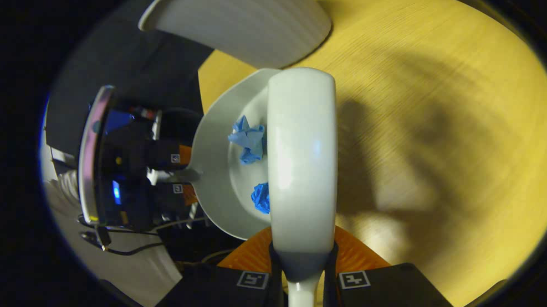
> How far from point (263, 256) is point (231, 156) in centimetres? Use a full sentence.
The estimated distance from point (263, 256) to point (231, 156) is 22.2 centimetres.
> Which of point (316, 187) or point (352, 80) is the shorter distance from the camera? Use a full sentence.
Of point (316, 187) and point (352, 80), the camera is closer to point (316, 187).
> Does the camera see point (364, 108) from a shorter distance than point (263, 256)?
No.
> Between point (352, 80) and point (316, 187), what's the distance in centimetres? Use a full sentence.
In the real scene, point (352, 80) and point (316, 187) are separated by 15.9 centimetres, point to point.
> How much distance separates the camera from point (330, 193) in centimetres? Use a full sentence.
Point (330, 193) appears at a camera distance of 8.4 centimetres.
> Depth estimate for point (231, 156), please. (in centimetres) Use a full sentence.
Point (231, 156) appears at a camera distance of 29.1 centimetres.
